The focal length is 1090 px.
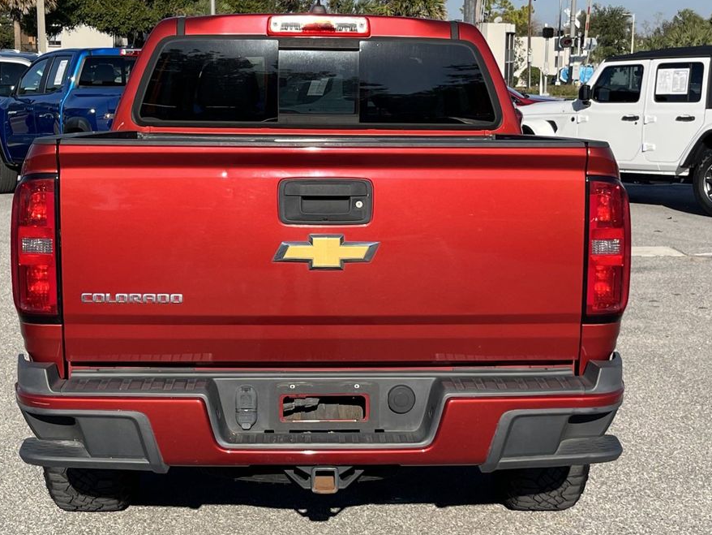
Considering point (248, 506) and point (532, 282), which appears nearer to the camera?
point (532, 282)

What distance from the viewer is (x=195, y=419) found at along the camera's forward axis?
3.50 m

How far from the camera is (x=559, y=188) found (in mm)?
3514

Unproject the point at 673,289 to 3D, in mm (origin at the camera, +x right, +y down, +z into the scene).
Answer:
(2703, 186, 9312)

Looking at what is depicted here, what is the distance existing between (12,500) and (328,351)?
70.5 inches

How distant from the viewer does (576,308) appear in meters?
3.60

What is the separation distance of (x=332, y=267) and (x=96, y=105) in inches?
414

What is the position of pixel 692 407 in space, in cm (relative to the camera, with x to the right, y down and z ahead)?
(184, 76, 599)

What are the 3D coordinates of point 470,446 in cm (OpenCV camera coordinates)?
(38, 59, 359)

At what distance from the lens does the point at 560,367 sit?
3.68 meters

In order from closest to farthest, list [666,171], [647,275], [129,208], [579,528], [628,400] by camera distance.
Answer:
[129,208]
[579,528]
[628,400]
[647,275]
[666,171]

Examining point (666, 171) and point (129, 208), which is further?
point (666, 171)

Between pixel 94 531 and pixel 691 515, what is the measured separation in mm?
2395

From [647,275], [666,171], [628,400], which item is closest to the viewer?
[628,400]

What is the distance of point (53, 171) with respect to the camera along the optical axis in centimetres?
343

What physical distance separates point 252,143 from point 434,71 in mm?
1759

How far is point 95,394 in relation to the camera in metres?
3.49

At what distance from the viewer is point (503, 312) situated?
3.55 meters

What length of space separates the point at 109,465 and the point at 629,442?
9.13 ft

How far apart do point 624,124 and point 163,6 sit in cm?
5328

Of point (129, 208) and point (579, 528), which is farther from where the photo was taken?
point (579, 528)

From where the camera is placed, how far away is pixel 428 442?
3574 millimetres

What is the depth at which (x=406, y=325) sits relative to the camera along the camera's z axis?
3.55 metres
